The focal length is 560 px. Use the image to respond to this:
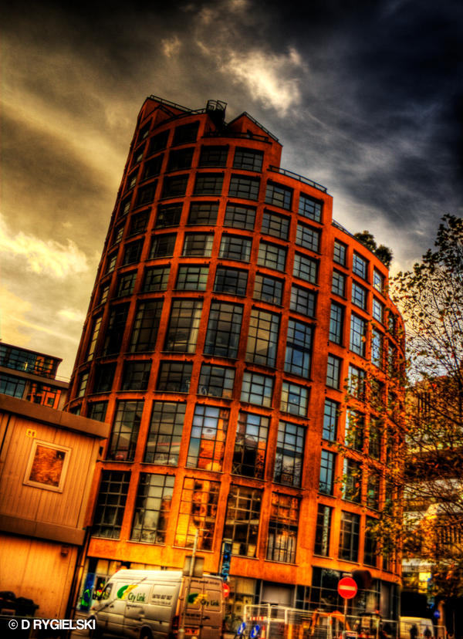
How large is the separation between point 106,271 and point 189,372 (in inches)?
618

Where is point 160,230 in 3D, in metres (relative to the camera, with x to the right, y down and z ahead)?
(-5.93, -7.49, 46.81)

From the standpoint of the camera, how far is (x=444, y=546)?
18.1 m

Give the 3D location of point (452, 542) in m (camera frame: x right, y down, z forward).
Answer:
(7.08, 7.13, 17.83)

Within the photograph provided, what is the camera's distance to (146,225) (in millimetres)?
48719

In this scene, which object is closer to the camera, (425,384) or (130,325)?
(425,384)

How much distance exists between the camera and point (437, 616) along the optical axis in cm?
4184

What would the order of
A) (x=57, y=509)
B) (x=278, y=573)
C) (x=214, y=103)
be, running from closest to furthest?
(x=57, y=509), (x=278, y=573), (x=214, y=103)

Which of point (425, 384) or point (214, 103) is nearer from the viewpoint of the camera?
point (425, 384)

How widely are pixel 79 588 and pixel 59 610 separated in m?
25.0

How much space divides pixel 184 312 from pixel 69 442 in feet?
87.5

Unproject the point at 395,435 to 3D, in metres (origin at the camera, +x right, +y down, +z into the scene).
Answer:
(5.72, 4.05, 19.44)

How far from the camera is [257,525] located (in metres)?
37.4

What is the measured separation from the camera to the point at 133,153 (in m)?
55.6

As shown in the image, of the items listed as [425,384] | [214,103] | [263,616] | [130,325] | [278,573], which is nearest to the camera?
[425,384]

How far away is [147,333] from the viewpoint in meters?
43.2

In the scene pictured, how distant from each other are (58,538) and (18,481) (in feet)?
6.22

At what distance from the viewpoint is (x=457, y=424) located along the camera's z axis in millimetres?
17656

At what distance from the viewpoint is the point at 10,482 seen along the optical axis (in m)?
15.0

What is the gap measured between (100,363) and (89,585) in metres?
16.0

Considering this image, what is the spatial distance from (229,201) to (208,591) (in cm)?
3295

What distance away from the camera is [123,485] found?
38.2m
